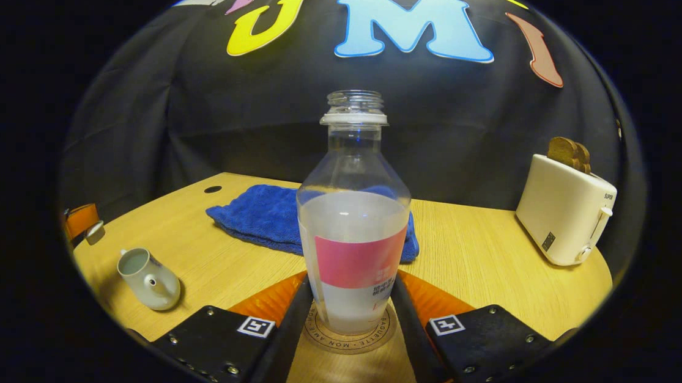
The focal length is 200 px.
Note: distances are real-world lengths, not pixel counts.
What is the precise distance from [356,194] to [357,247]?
2.6 cm

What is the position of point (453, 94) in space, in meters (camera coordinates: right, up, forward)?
(0.225, 0.225, 0.304)

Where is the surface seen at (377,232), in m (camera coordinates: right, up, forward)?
(0.015, -0.020, 0.081)

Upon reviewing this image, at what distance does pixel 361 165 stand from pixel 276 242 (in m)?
0.213

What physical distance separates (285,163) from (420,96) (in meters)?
0.398

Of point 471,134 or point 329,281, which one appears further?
point 471,134

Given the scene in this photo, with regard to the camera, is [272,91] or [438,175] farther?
[272,91]

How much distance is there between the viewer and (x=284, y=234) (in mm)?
250

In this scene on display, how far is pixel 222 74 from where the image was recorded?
0.473 meters

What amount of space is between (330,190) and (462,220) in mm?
323

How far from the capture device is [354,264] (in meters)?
0.083

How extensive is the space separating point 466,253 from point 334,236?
23.5 centimetres

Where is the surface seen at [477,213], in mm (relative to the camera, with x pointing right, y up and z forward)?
(275, -51, 326)

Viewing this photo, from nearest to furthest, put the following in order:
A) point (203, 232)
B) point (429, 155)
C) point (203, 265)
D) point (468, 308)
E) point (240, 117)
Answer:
point (468, 308) < point (203, 265) < point (203, 232) < point (429, 155) < point (240, 117)

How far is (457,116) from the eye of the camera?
319 mm

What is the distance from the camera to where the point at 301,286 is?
0.382 feet

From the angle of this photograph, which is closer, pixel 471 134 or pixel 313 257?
pixel 313 257

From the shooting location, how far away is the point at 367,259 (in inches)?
3.25

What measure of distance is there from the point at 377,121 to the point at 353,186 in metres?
0.036

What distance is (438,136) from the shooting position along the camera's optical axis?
0.352m

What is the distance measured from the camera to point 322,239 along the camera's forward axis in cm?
8.4

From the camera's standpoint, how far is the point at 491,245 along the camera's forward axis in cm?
22.4

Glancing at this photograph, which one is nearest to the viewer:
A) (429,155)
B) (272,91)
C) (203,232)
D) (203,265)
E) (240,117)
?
(203,265)
